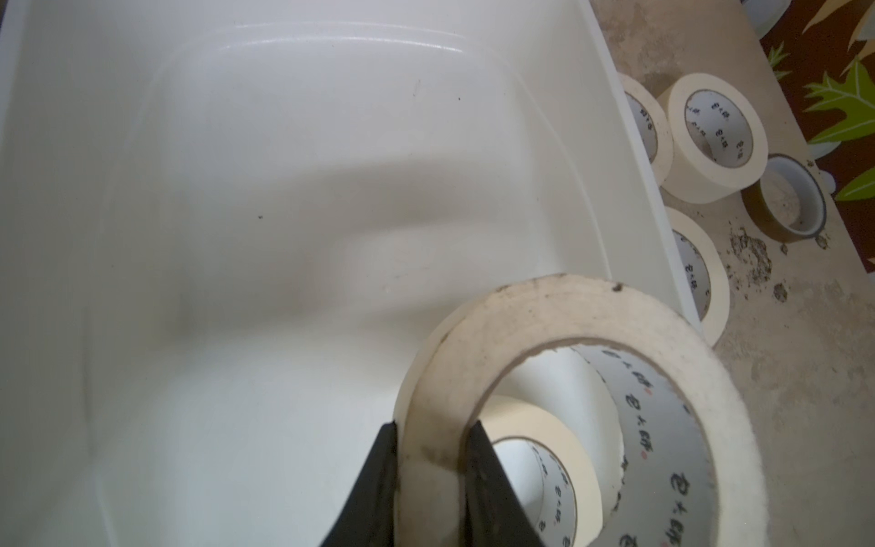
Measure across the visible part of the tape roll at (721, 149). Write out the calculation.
Actual size ≈ 12.2 cm
Edge pixels: (710, 75), (716, 199)
Apparent size = sqrt((716 - 710)^2 + (199 - 75)^2) = 124 px
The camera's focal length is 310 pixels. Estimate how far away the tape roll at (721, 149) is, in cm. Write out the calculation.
Depth = focal length * actual size / apparent size = 310 * 12.2 / 124 = 30.5 cm
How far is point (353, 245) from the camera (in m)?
0.24
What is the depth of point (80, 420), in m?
0.14
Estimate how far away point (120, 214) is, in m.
0.18
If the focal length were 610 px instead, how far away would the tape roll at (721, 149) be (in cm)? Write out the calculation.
Depth = focal length * actual size / apparent size = 610 * 12.2 / 124 = 60.0 cm
